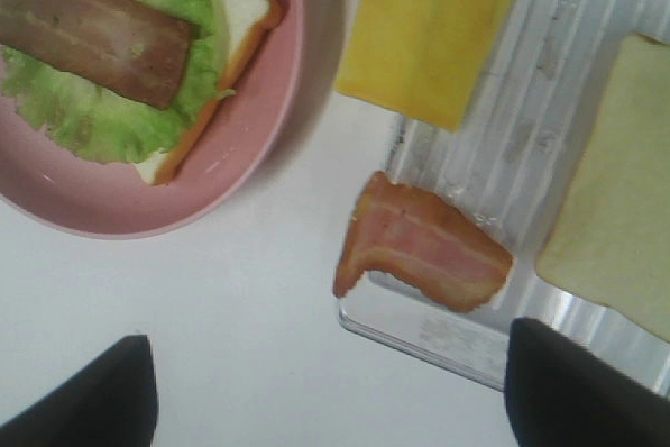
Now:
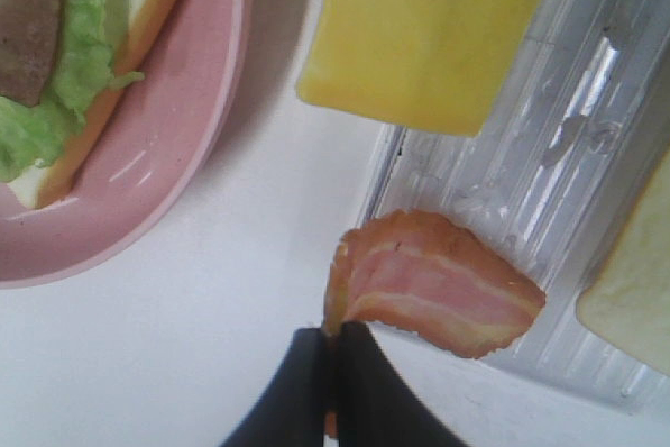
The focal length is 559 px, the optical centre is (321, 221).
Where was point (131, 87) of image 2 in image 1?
[224, 102]
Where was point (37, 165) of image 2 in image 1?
[159, 151]
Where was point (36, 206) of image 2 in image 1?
[153, 182]
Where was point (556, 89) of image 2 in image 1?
[512, 108]
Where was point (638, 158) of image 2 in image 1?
[573, 157]
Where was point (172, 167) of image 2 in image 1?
[247, 157]
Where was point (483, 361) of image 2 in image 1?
[469, 316]
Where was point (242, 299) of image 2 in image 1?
[288, 265]
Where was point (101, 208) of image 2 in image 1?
[194, 189]
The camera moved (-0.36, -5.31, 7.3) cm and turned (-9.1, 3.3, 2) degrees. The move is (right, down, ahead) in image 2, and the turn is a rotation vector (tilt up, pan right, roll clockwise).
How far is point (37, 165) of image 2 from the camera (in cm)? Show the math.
In image 1: (159, 151)
Lens distortion: small
With the camera's turn undone = (159, 151) rotated by (9.1, -3.3, -2) degrees = (113, 63)
Shift in y = 63 - 165 = -102 px
Pixels from centre = 63 - 221 = -158 px
Depth = (focal length * move down - pixels from centre * move ahead) / shift = (559 * (-5.31) - (-158) * 7.3) / (-102) = (-2968.29 - (-1153.4)) / (-102) = -1814.89 / (-102) = 17.8 cm
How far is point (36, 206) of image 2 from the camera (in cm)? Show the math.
In image 1: (153, 182)
Lens distortion: small
With the camera's turn undone = (153, 182) rotated by (9.1, -3.3, -2) degrees = (110, 96)
Shift in y = 96 - 206 = -110 px
Pixels from centre = 96 - 221 = -125 px
Depth = (focal length * move down - pixels from centre * move ahead) / shift = (559 * (-5.31) - (-125) * 7.3) / (-110) = (-2968.29 - (-912.5)) / (-110) = -2055.79 / (-110) = 18.7 cm
